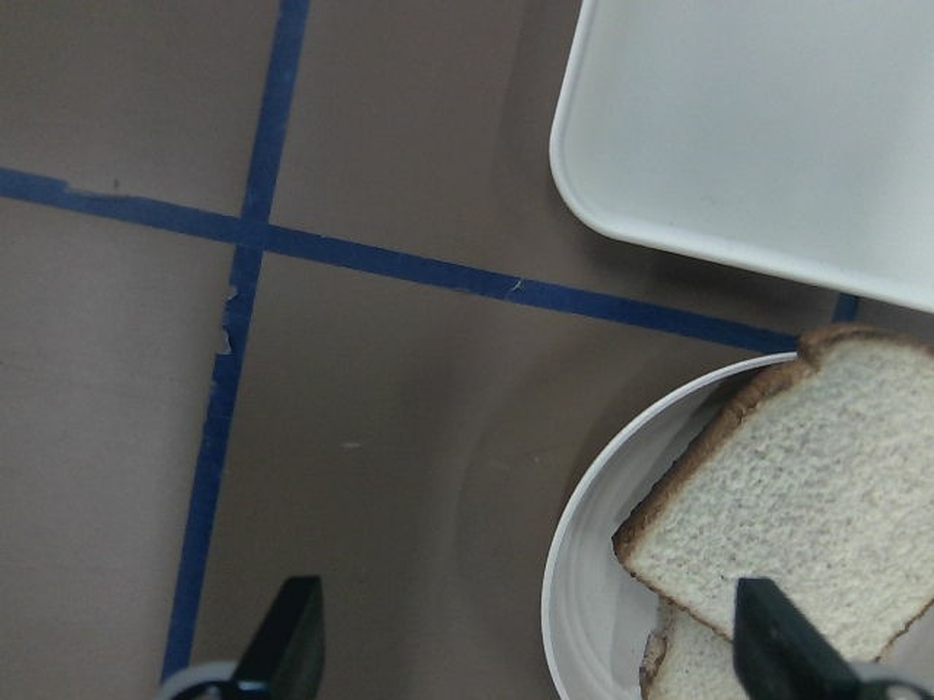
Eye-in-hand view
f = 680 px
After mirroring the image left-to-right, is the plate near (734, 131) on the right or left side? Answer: left
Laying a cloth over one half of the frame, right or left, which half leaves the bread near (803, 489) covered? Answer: right
